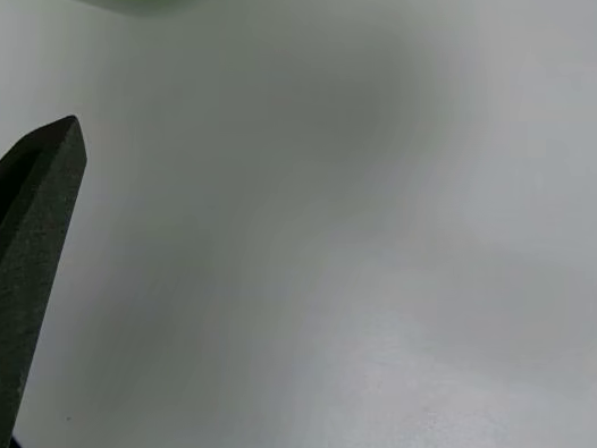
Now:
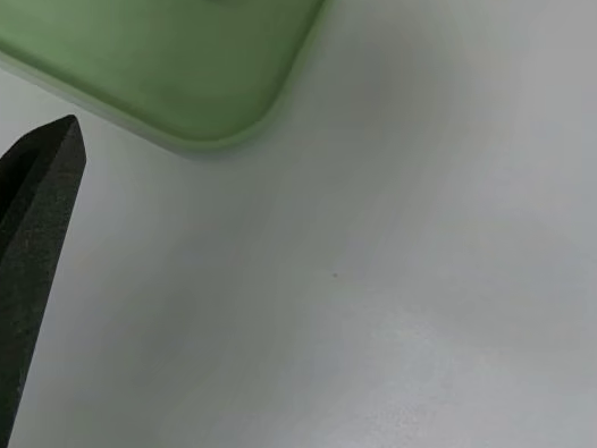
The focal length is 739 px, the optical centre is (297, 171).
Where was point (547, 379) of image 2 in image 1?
[567, 196]
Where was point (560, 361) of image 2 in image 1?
[578, 174]
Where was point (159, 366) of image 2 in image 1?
[133, 250]
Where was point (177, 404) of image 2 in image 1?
[160, 288]
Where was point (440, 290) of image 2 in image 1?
[435, 117]
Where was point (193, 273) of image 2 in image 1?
[154, 141]
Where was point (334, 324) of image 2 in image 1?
[321, 173]
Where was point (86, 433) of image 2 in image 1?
[63, 336]
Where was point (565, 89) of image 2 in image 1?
out of view
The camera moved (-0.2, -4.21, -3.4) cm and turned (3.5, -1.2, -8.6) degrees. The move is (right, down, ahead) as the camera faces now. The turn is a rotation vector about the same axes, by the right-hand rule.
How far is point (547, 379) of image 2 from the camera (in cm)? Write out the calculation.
Same point in image 1: (567, 196)
Lens distortion: small
Without the rotation = (567, 196) rotated by (-3.5, 1.2, 8.6) degrees = (576, 283)
Disparity in y = 283 - 379 = -96 px
Pixels from centre = 283 - 171 = 112 px
Depth = (focal length · move down - pixels from centre · move ahead) / disparity = (739 · (-4.21) - 112 · (-3.4)) / (-96) = (-3111.19 - (-380.8)) / (-96) = -2730.39 / (-96) = 28.4 cm
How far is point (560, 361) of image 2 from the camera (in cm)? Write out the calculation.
Same point in image 1: (578, 174)
Lens distortion: small
Without the rotation = (578, 174) rotated by (-3.5, 1.2, 8.6) degrees = (590, 263)
Disparity in y = 263 - 361 = -98 px
Pixels from centre = 263 - 171 = 92 px
Depth = (focal length · move down - pixels from centre · move ahead) / disparity = (739 · (-4.21) - 92 · (-3.4)) / (-98) = (-3111.19 - (-312.8)) / (-98) = -2798.39 / (-98) = 28.6 cm
